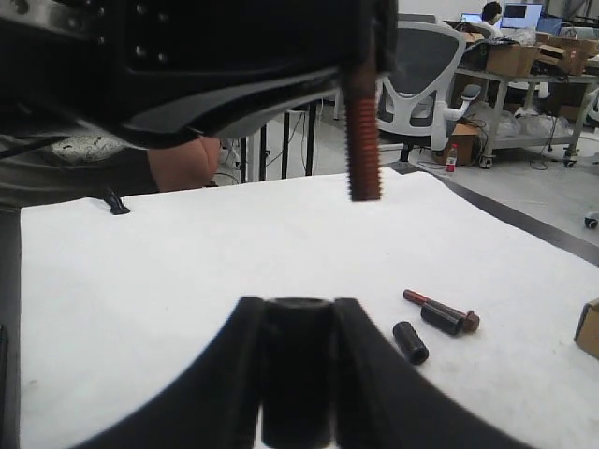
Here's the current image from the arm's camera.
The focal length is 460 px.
### Seen through the back of a slide of this image, which side holds the copper bolt at (x=471, y=318), right or left? Return JSON.
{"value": "left"}

### If the box at (x=508, y=60) were pushed a little toward the right edge of the frame, would it get farther from the centre? Return JSON.
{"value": "yes"}

### Would the box at (x=508, y=60) be cut away before the middle if you cropped the photo bit by bit from its right side? Return JSON.
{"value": "yes"}

